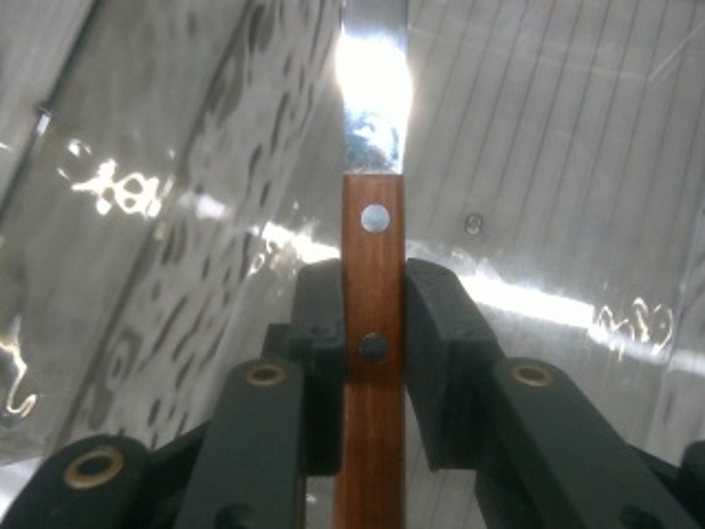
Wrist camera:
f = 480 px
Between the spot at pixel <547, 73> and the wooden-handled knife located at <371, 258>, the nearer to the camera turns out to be the wooden-handled knife located at <371, 258>.
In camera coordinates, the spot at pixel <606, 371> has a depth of 0.167 m.
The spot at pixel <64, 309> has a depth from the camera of 0.145 m.
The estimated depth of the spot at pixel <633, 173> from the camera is 0.181 m.
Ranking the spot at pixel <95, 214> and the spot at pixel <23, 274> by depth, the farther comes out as the spot at pixel <95, 214>.
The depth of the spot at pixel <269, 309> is 0.179 m.
